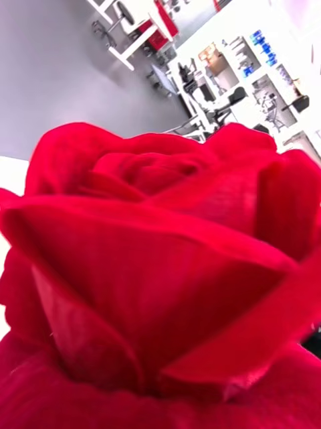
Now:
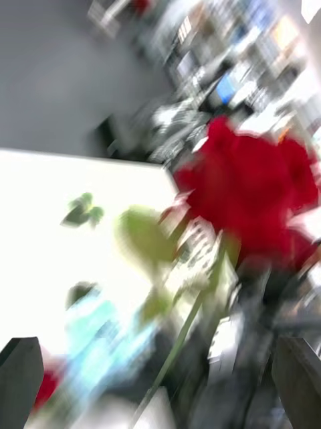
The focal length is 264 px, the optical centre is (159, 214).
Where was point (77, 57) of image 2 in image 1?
[97, 88]
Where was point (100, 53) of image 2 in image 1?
[119, 85]
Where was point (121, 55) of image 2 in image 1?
[138, 86]
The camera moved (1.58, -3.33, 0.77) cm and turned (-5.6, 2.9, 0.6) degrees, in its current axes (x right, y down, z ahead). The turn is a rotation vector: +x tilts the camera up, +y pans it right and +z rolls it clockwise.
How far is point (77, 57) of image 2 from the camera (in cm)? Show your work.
In image 1: (97, 88)
Lens distortion: small
With the camera's turn undone = (97, 88) rotated by (5.6, -2.9, -0.6) degrees = (77, 53)
Shift in y = 53 - 57 = -4 px, too small to triangulate
Estimated depth ≈ 259.5 cm
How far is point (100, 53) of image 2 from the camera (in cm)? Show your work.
In image 1: (119, 85)
Lens distortion: small
With the camera's turn undone = (119, 85) rotated by (5.6, -2.9, -0.6) degrees = (101, 50)
Shift in y = 50 - 53 = -3 px, too small to triangulate
Estimated depth ≈ 308.1 cm
